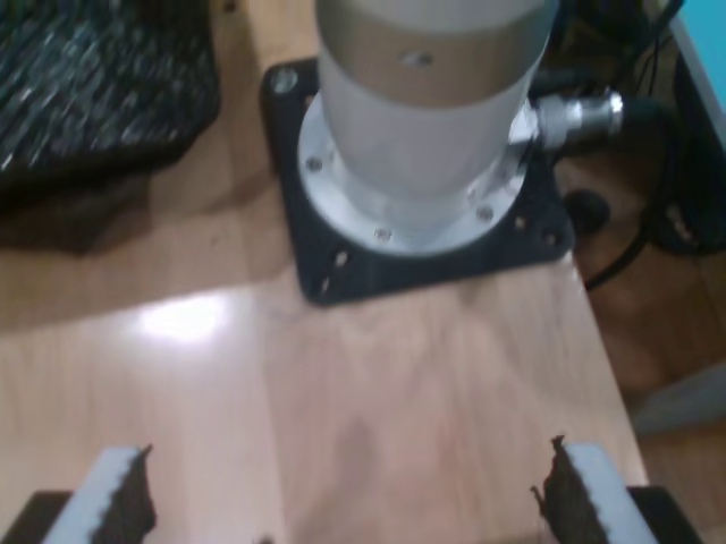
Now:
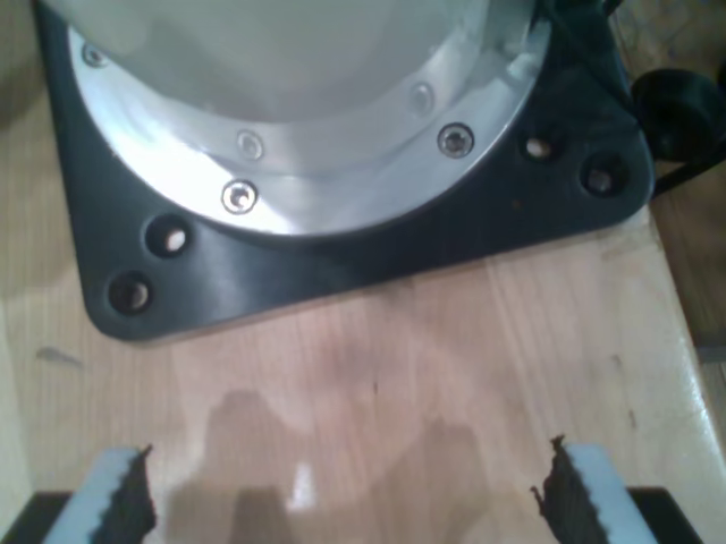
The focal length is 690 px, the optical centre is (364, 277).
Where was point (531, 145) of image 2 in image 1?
[517, 219]
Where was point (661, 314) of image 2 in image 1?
[579, 301]
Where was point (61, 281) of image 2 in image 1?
[279, 277]
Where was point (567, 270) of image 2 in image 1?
[535, 279]
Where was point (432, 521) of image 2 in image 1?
[471, 396]
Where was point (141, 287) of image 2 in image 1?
[326, 279]
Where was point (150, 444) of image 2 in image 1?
[327, 357]
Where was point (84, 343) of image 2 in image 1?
[293, 307]
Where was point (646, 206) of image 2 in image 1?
[571, 252]
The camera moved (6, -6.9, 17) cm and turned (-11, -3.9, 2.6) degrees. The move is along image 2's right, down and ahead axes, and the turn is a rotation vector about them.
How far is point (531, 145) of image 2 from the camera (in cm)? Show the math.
Match in image 1: (517, 219)
Lens distortion: small
With the camera's turn undone = (517, 219) rotated by (11, 3.9, -2.6) degrees = (568, 71)
Shift in y = 71 - 145 = -74 px
Pixels from centre = 71 - 277 = -206 px
Depth = (focal length · move down - pixels from centre · move ahead) / shift = (690 · (-6.9) - (-206) · 17) / (-74) = (-4761 - (-3502)) / (-74) = -1259 / (-74) = 17.0 cm
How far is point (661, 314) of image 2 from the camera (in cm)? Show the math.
Match in image 1: (579, 301)
Lens distortion: small
With the camera's turn undone = (579, 301) rotated by (11, 3.9, -2.6) degrees = (633, 155)
Shift in y = 155 - 314 = -159 px
Pixels from centre = 155 - 277 = -122 px
Depth = (focal length · move down - pixels from centre · move ahead) / shift = (690 · (-6.9) - (-122) · 17) / (-159) = (-4761 - (-2074)) / (-159) = -2687 / (-159) = 16.9 cm
